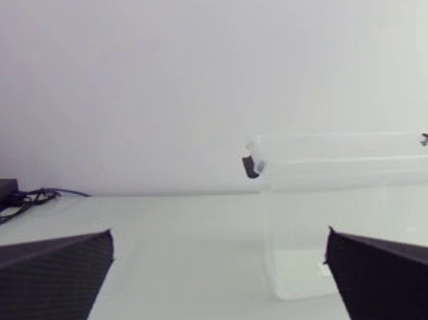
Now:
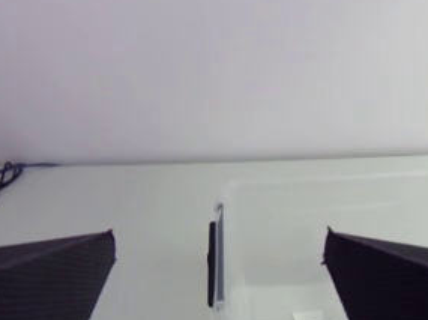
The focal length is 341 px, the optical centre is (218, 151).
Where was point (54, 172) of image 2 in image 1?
[87, 200]
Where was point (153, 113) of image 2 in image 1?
[182, 146]
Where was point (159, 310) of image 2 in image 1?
[191, 265]
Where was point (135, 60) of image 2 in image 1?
[172, 99]
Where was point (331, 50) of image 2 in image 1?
[322, 91]
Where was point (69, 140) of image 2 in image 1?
[105, 169]
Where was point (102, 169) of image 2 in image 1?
[132, 197]
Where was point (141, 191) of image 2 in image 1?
[169, 207]
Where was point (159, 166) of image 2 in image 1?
[184, 195]
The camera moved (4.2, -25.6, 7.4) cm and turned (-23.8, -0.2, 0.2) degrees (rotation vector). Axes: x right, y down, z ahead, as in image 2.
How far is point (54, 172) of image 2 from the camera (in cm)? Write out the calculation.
Match in image 1: (87, 200)
Lens distortion: too large to triangulate
Depth ~ 68.8 cm
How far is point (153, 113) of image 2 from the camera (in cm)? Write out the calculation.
Match in image 1: (182, 146)
Lens distortion: small
Without the rotation = (182, 146) rotated by (23.8, 0.2, -0.2) degrees = (179, -5)
Shift in y = -5 - 113 = -118 px
Pixels from centre = -5 - 151 = -156 px
Depth = (focal length * move down - pixels from centre * move ahead) / shift = (341 * (-25.6) - (-156) * 7.4) / (-118) = (-8729.6 - (-1154.4)) / (-118) = -7575.2 / (-118) = 64.2 cm
